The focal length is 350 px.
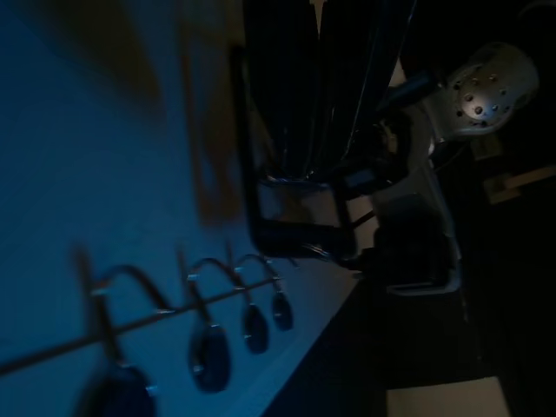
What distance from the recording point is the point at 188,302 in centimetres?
11.3

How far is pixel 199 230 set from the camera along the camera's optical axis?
12.7 centimetres

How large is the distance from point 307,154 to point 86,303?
6.5 cm

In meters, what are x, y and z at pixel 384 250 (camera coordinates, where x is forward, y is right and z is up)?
(0.229, 0.069, -0.023)

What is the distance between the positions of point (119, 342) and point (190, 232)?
0.046m

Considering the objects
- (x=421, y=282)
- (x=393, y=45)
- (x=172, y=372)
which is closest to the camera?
(x=393, y=45)

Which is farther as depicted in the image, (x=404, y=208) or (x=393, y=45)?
(x=404, y=208)

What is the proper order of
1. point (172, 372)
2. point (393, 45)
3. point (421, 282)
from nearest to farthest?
point (393, 45) → point (172, 372) → point (421, 282)

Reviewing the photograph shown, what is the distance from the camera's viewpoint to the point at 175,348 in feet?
0.339

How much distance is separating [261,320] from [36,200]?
108 millimetres

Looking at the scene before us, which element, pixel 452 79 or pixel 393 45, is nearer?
pixel 393 45

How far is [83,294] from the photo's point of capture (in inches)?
3.18

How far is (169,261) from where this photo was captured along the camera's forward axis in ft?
0.358

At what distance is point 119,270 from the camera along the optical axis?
90mm

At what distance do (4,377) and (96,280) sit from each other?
0.025 meters

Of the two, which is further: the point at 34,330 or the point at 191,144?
the point at 191,144

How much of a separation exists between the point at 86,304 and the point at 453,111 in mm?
285

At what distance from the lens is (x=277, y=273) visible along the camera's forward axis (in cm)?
19.0

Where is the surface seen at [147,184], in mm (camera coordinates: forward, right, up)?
(108, -42, 10)

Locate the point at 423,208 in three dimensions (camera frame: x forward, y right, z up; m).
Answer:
(0.222, 0.092, 0.005)

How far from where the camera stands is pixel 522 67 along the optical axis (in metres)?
0.264

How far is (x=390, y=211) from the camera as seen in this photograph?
9.04 inches

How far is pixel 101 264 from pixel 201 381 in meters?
0.052
